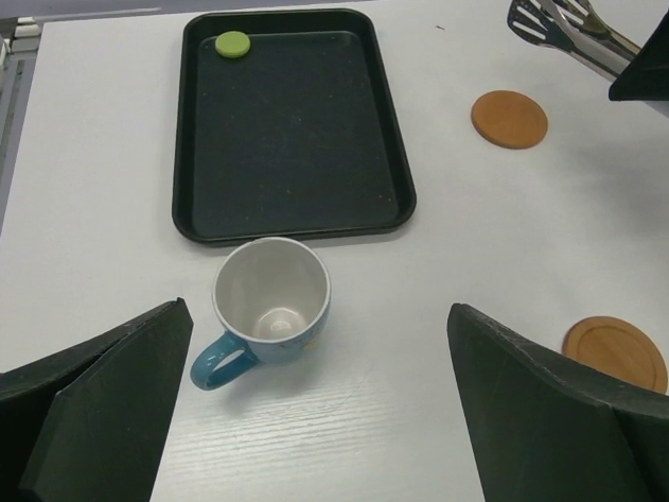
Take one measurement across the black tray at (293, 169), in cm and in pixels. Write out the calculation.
Physical size ≈ 24.3 cm
Edge pixels: (177, 130), (395, 121)
Size in pixels = sqrt((395 - 177)^2 + (130 - 121)^2) = 218 px
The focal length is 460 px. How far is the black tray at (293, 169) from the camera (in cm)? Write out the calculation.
Depth = focal length * physical size / size in pixels = 460 * 24.3 / 218 = 51.3 cm
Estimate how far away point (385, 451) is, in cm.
37.0
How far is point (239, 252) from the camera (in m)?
0.33
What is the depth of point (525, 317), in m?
0.43
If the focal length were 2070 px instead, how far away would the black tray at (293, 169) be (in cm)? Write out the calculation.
Depth = focal length * physical size / size in pixels = 2070 * 24.3 / 218 = 230.7 cm
